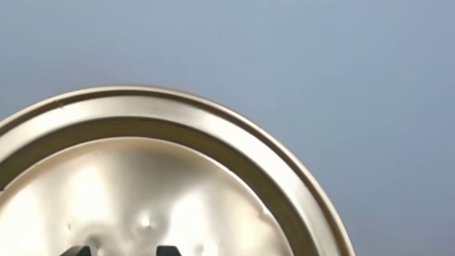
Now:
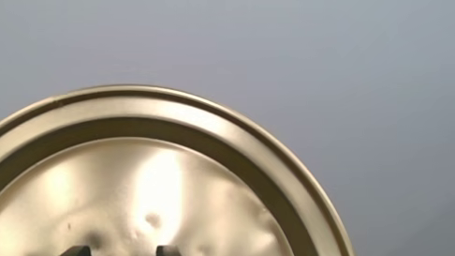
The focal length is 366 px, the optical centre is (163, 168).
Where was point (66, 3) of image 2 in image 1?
out of view
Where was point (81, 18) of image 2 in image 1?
out of view
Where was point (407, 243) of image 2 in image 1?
out of view
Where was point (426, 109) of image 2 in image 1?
out of view
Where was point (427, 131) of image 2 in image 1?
out of view
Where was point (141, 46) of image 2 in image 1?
out of view
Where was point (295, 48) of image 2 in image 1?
out of view
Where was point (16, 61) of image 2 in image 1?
out of view
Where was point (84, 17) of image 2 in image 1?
out of view
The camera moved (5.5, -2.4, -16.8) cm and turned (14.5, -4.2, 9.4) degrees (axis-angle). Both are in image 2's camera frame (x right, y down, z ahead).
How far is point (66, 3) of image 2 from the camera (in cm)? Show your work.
Match in image 1: out of view, so can't triangulate
Depth by eye: about 36.9 cm
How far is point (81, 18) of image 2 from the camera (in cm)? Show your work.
Match in image 1: out of view, so can't triangulate
Depth by eye: about 37.5 cm
